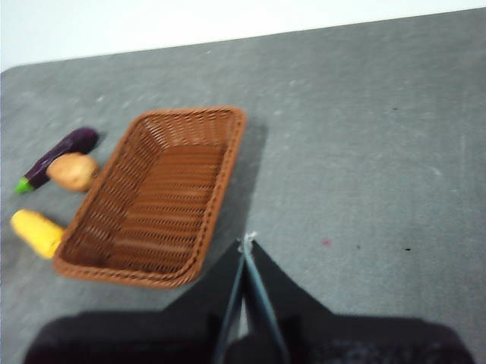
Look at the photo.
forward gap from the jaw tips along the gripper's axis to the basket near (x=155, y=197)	0.346 m
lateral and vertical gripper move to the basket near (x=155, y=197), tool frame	Left by 0.137 m; down by 0.133 m
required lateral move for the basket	Left
